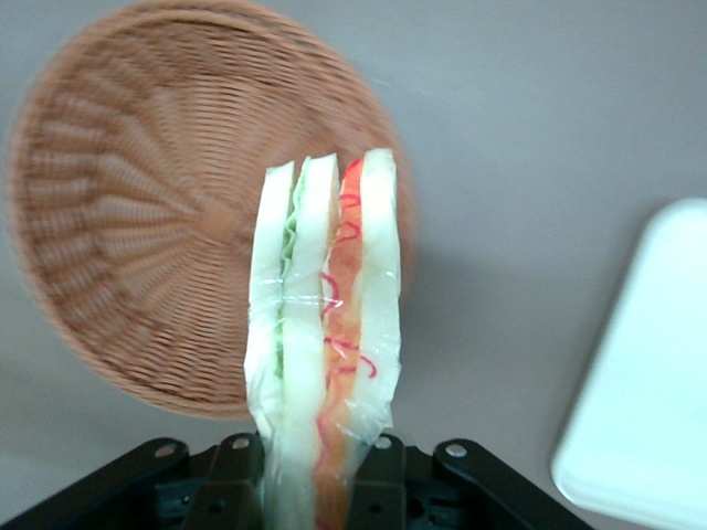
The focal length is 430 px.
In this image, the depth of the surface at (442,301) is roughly 35 cm.
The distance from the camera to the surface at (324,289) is 14 cm.
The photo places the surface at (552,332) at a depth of 35 cm.
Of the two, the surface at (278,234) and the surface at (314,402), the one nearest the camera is the surface at (314,402).
